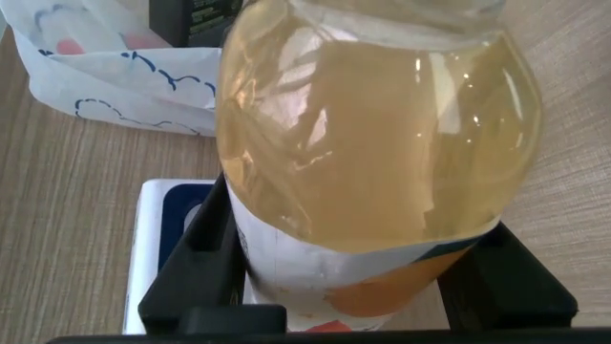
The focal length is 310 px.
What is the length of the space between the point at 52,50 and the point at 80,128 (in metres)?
0.067

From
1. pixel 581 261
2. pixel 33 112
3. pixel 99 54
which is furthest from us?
pixel 581 261

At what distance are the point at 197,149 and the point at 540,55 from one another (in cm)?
35.4

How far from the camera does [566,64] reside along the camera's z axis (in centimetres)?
30.2

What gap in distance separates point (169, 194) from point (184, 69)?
0.235 feet

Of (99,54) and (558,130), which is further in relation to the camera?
(558,130)

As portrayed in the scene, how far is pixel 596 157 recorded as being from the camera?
0.277 metres

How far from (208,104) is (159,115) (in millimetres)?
39

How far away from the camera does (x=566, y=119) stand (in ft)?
0.982

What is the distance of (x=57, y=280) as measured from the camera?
6.75 inches

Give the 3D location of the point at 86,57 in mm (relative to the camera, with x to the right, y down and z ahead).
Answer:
(-109, -57, 155)

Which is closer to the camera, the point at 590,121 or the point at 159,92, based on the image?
the point at 159,92

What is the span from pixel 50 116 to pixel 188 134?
0.280ft

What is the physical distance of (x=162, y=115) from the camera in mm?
213

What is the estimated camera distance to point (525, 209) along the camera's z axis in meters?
0.321

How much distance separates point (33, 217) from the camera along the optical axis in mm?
177

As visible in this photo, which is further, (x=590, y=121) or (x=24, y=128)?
(x=590, y=121)

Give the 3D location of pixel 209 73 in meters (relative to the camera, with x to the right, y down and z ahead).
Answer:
(-0.056, -0.057, 0.183)

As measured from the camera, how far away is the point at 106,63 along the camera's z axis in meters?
0.160

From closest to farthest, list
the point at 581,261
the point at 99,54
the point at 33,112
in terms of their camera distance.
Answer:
1. the point at 99,54
2. the point at 33,112
3. the point at 581,261

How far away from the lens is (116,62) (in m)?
0.161

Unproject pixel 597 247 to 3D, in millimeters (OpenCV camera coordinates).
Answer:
(253, 66, 269)

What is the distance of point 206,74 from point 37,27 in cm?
7.8
